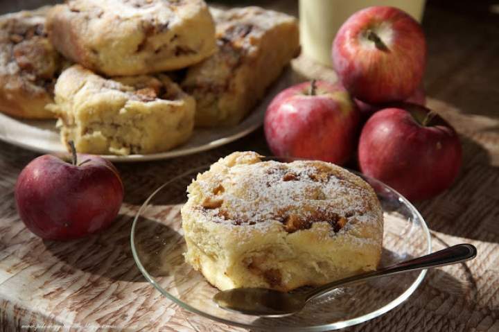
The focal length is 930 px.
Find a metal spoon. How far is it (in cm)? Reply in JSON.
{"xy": [299, 300], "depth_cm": 47.8}
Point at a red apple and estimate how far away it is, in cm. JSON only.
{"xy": [68, 195], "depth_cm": 54.7}
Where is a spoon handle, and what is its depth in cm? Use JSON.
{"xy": [405, 267], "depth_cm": 49.7}
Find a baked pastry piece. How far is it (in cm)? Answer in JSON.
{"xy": [281, 224], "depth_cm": 48.8}
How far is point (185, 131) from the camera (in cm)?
64.7
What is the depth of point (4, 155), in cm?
65.6
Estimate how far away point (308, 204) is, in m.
0.50
